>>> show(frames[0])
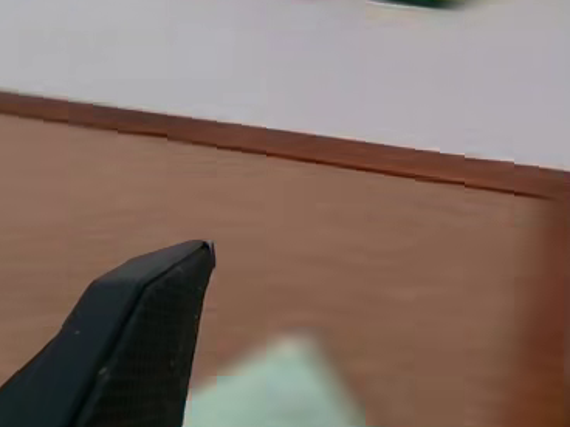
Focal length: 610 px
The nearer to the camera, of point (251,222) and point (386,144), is point (251,222).
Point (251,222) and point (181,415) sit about 5.4 inches from each other.
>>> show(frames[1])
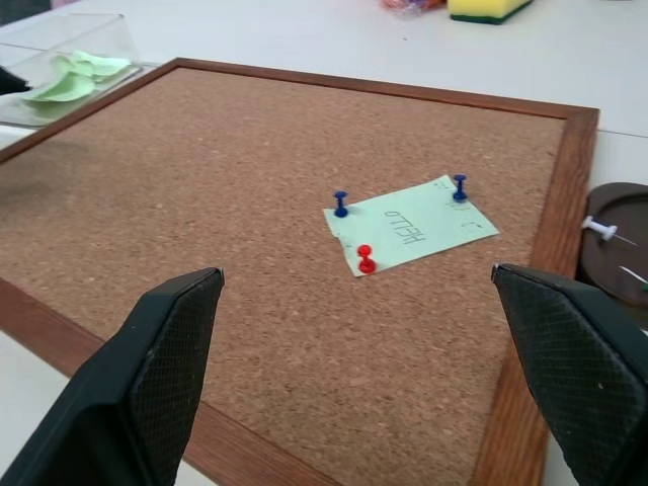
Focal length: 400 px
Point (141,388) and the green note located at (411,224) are 6.4 inches apart.
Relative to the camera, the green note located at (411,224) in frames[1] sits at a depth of 7.9 inches.
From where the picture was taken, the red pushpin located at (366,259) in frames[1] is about 7.2 inches away.
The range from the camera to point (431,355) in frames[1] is 5.9 inches.
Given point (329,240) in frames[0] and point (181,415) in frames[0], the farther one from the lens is point (329,240) in frames[0].
